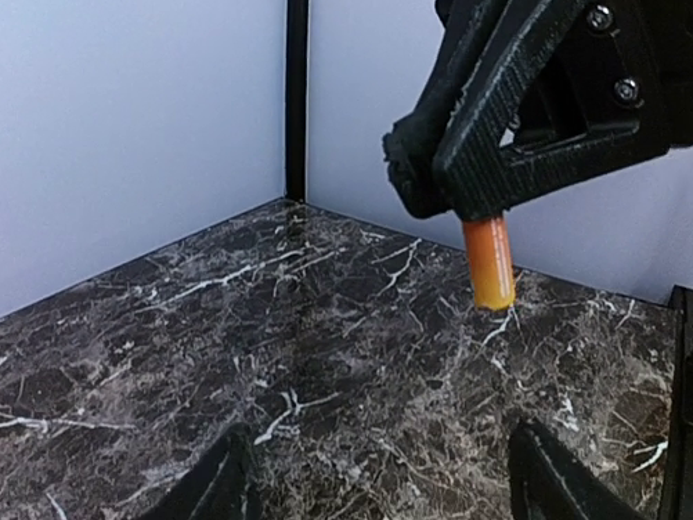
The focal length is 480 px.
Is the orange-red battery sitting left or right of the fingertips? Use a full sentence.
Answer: With the gripper as reference, the orange-red battery sits to the right.
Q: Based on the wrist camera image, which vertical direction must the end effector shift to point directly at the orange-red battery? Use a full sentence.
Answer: Pointing the TCP at the orange-red battery means moving it in the image up.
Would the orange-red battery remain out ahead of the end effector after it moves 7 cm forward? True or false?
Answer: False
